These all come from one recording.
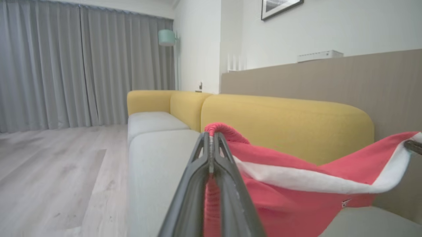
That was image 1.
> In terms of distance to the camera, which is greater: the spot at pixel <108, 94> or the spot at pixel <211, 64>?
spot at pixel <108, 94>
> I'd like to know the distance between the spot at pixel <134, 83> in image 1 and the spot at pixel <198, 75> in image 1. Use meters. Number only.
1.58
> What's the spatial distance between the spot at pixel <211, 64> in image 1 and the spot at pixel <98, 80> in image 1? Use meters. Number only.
2.22
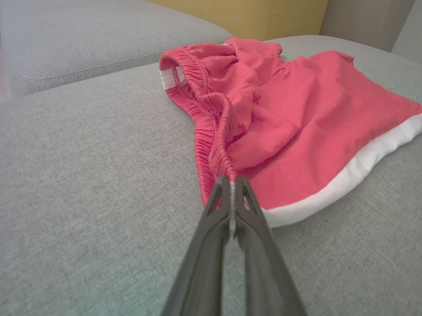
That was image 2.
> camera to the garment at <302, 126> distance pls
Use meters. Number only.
0.18
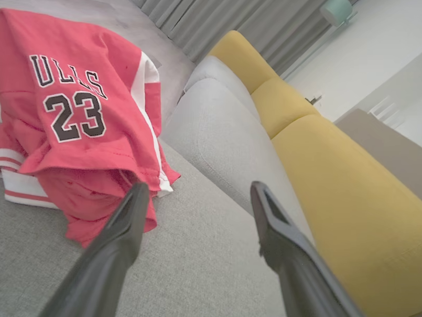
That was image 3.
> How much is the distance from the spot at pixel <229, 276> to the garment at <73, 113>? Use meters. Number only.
0.25
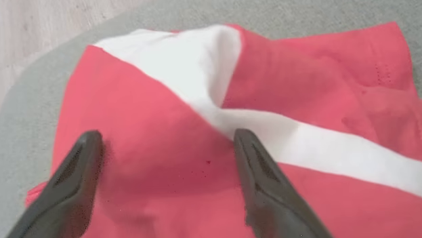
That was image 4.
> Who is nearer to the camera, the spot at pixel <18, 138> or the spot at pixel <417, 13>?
spot at pixel <417, 13>
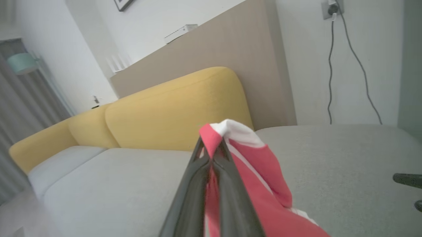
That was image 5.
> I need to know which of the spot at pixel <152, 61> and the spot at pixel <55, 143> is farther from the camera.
spot at pixel <55, 143>
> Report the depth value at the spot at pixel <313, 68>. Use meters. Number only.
0.89
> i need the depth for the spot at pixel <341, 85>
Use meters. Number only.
0.86
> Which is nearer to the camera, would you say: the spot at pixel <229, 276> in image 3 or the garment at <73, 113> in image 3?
garment at <73, 113> in image 3
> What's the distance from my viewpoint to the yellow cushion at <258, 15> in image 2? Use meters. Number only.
0.61
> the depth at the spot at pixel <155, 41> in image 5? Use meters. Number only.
1.39
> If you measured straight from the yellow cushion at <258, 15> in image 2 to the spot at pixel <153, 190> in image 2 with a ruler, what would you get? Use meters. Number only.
0.66
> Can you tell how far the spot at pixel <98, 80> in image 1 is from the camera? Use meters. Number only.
2.82
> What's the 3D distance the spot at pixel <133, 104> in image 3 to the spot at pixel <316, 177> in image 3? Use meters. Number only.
1.10
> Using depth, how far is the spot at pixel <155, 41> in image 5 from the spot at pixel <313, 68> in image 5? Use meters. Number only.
1.24
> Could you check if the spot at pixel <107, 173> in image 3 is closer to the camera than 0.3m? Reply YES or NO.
YES
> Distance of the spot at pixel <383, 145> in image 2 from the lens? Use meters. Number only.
0.18
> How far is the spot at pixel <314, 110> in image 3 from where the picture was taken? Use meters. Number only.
1.76
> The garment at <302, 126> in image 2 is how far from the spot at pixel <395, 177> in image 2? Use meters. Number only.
0.09
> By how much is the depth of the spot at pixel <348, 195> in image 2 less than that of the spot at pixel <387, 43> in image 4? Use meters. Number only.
0.06
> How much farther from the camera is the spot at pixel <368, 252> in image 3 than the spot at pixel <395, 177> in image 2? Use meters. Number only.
0.60
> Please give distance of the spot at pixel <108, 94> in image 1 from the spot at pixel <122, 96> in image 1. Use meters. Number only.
0.22
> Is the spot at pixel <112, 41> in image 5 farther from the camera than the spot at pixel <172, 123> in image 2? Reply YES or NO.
YES
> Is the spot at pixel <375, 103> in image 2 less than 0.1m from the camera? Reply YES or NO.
NO
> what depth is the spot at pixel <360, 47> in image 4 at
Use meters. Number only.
0.21
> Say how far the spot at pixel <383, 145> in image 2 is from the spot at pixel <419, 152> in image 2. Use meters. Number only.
0.05
